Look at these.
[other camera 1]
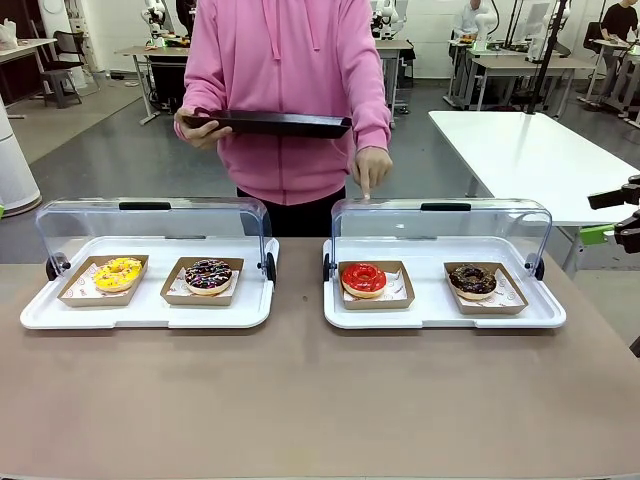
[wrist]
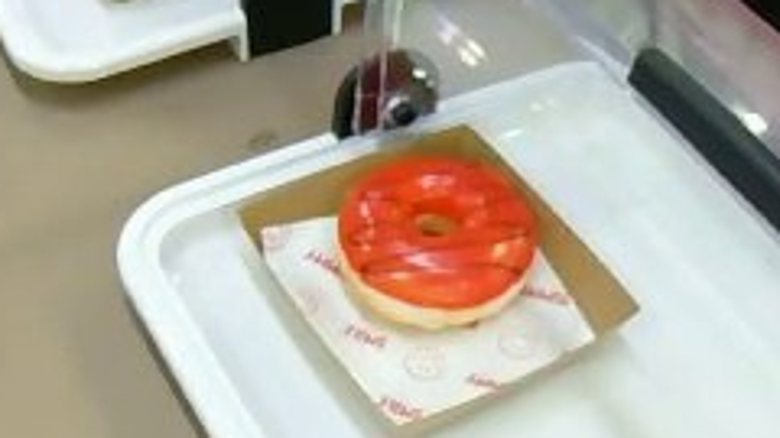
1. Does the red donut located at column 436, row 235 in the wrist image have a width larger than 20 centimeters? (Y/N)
N
